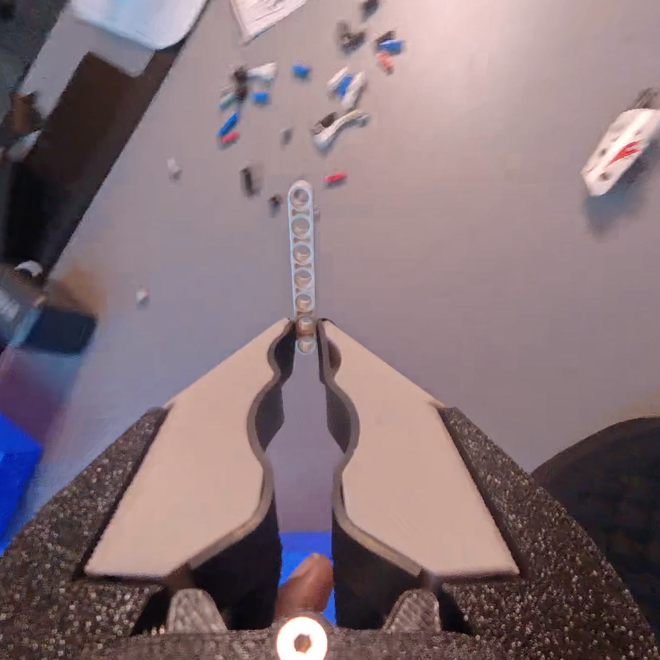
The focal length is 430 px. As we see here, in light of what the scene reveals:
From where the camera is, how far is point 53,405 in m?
0.383

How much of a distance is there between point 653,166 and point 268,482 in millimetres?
312

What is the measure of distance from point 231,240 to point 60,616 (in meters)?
0.330

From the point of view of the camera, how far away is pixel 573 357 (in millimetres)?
268

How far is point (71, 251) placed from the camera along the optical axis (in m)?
0.413

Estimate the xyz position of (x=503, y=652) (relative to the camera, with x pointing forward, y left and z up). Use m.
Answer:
(0.049, -0.021, -0.040)

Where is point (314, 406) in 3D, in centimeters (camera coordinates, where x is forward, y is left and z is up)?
(30.9, 1.3, -5.9)

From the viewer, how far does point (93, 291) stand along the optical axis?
0.395 metres

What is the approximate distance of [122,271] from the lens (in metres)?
0.389

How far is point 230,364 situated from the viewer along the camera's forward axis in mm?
110

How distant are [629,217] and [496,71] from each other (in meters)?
0.135

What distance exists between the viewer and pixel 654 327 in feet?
0.849

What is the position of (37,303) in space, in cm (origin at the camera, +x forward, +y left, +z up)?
(33.3, 23.2, 1.7)

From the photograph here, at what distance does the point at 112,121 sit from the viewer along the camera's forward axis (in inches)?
16.90

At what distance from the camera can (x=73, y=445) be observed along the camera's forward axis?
0.367 m
